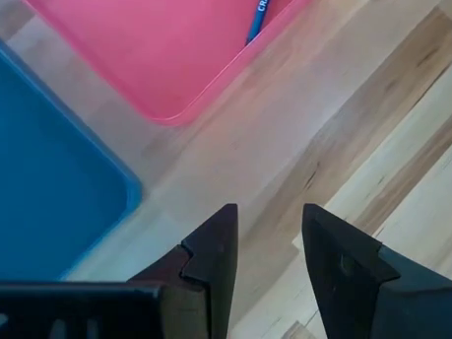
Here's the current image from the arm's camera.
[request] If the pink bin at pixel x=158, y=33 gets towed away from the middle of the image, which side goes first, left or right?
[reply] left
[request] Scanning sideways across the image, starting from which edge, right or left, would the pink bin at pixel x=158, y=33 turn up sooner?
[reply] left
